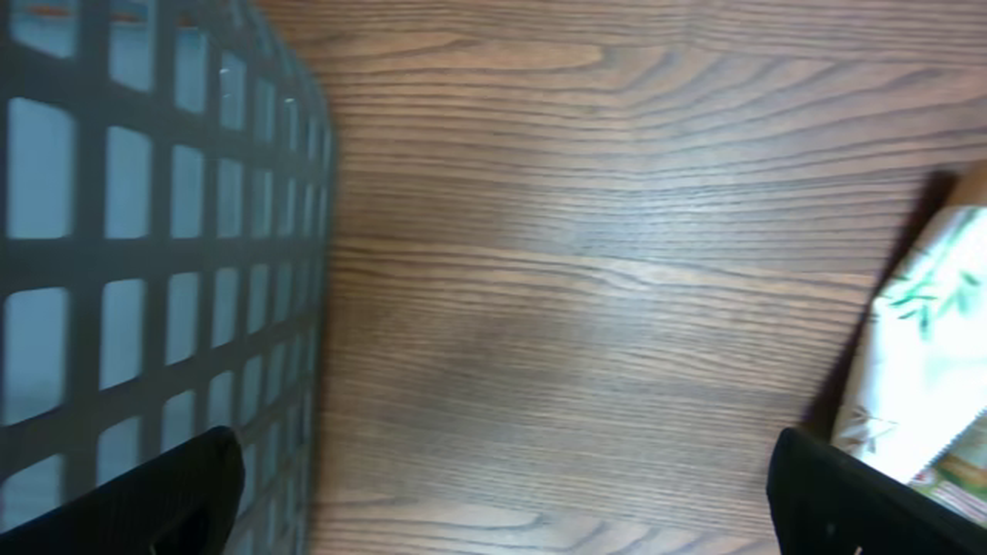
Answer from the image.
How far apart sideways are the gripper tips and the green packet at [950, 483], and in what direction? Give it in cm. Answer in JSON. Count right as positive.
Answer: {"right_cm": 24.3}
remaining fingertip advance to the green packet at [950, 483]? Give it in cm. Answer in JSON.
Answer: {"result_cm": 12.0}
